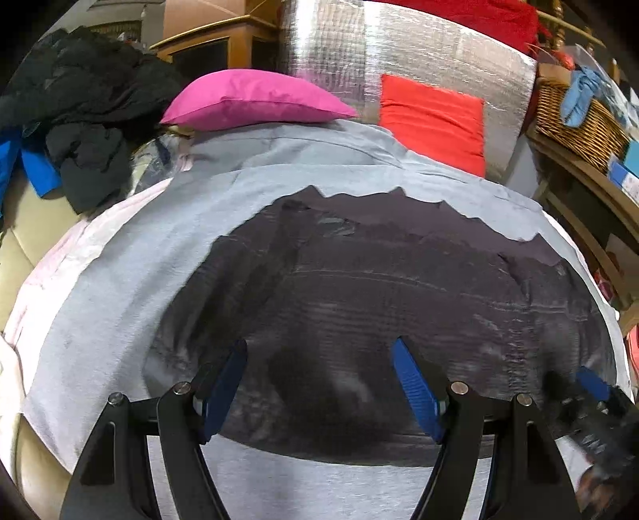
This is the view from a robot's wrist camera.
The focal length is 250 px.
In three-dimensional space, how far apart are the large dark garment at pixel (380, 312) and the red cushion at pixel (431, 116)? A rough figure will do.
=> 31 inches.
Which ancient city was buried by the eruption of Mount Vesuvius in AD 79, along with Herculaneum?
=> Pompeii was buried by the eruption.
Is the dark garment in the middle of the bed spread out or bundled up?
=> It is spread out on the bed.
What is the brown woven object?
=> It is a wicker basket.
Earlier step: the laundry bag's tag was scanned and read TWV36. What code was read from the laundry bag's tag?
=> TWV36
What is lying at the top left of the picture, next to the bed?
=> A pile of dark clothes
